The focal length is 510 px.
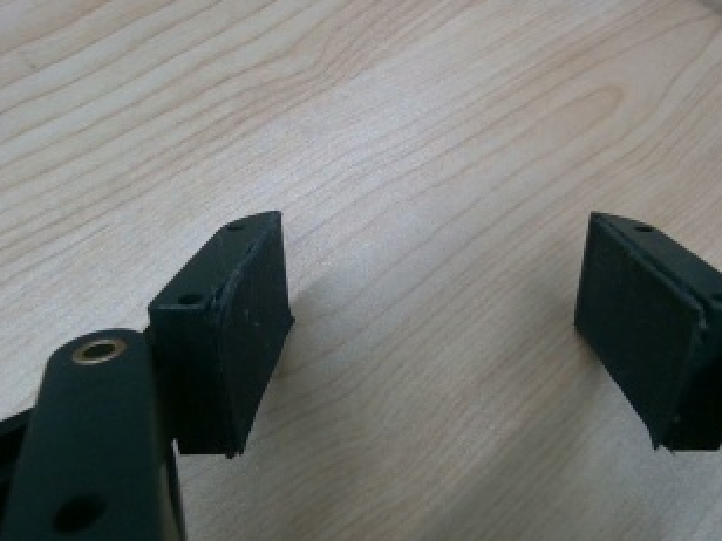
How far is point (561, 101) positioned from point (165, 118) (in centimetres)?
10.1

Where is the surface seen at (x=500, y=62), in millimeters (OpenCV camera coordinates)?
(38, -57, 135)

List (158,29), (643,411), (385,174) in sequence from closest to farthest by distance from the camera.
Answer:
(643,411) < (385,174) < (158,29)

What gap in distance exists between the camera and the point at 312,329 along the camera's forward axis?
0.345ft

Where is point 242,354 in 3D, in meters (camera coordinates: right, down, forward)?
(-0.017, 0.013, 0.078)

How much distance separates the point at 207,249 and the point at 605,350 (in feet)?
0.228

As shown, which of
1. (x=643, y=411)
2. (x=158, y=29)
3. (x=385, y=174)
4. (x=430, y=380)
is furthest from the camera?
(x=158, y=29)

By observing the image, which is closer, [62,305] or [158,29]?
[62,305]

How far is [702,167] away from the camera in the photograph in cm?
11.7

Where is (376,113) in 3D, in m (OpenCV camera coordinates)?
(0.004, -0.040, 0.129)

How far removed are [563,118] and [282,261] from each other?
81 millimetres

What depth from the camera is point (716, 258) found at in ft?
0.349

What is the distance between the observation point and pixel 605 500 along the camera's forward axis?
0.087 m

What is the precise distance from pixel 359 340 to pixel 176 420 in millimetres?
40

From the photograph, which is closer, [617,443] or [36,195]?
[617,443]

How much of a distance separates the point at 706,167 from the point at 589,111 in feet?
0.103

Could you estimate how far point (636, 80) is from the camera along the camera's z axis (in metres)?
0.130

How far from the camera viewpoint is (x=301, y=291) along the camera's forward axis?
0.357 ft

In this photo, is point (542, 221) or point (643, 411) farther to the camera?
point (542, 221)

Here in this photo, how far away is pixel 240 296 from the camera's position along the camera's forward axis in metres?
0.077

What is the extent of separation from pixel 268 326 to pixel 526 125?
0.082 m

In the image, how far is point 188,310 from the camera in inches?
2.69

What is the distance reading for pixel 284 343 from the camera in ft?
0.342
